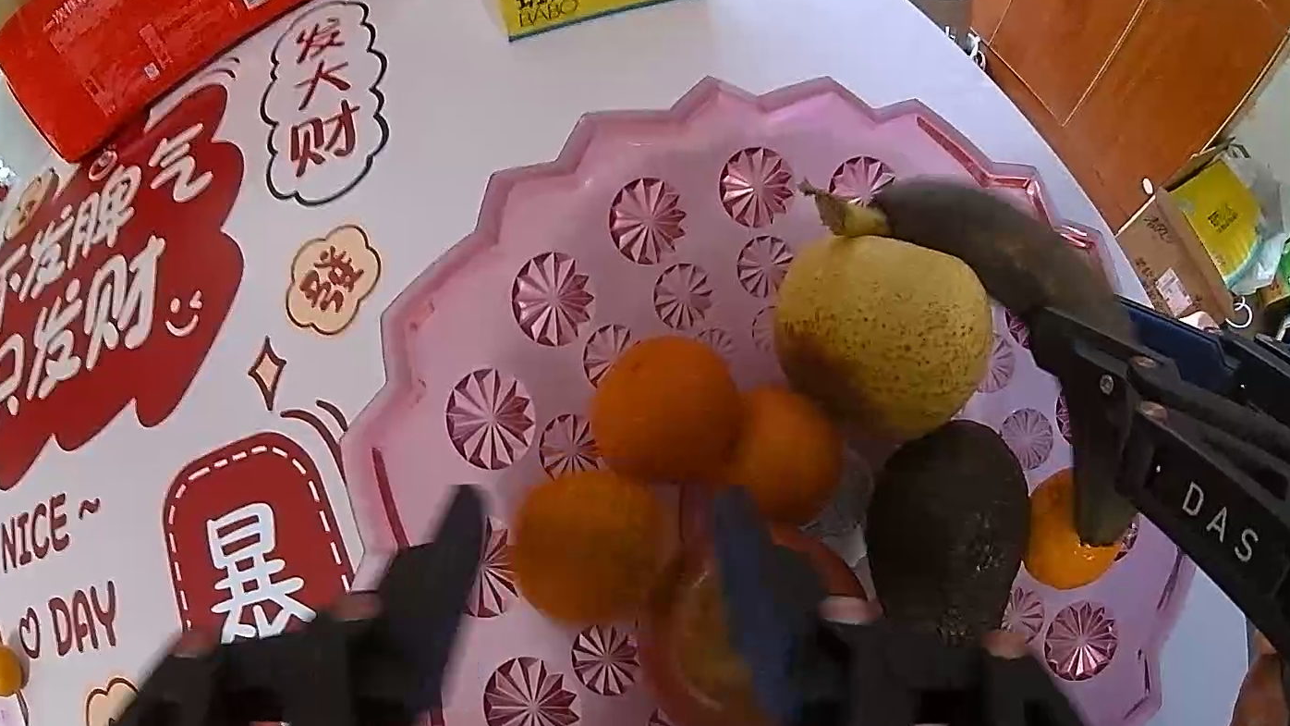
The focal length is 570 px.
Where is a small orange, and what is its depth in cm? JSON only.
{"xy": [593, 537], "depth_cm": 13.9}
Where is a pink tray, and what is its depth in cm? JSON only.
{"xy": [670, 220], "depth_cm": 19.1}
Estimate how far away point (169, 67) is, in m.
0.30
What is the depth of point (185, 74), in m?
0.32
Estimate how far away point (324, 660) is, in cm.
6.2
